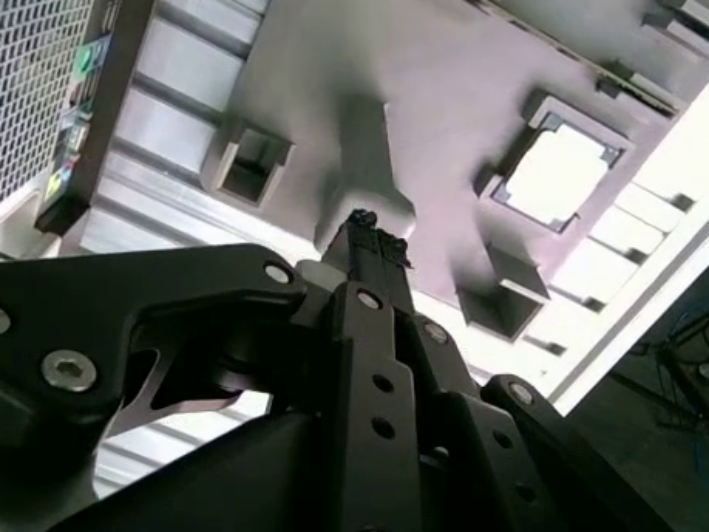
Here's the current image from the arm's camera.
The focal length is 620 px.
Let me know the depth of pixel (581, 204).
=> 0.361 m
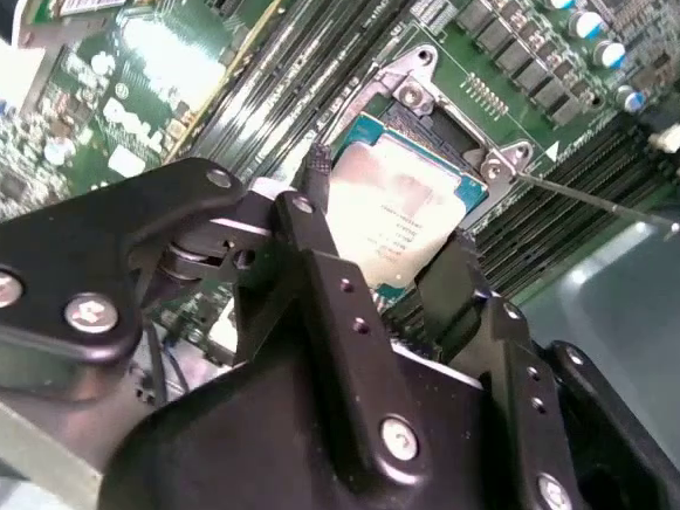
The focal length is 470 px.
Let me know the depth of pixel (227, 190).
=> 0.103 m
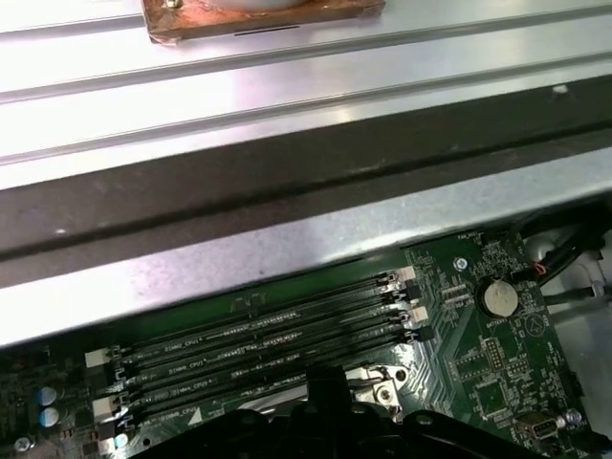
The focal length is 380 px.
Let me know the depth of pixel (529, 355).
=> 0.208 m
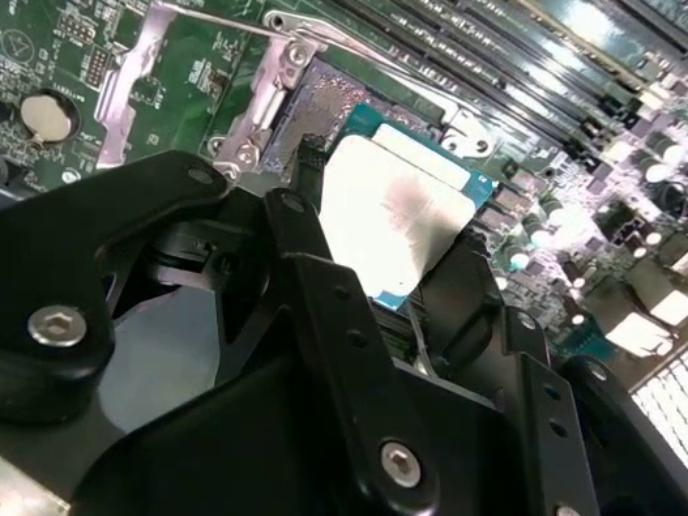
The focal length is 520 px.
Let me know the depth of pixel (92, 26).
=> 0.193 m
